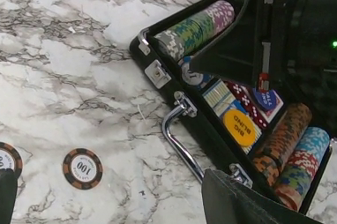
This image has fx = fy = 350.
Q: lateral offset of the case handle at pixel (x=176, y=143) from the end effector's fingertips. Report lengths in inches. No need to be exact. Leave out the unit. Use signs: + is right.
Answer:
3
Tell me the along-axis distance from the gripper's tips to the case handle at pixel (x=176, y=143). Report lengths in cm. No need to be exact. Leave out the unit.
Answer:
16
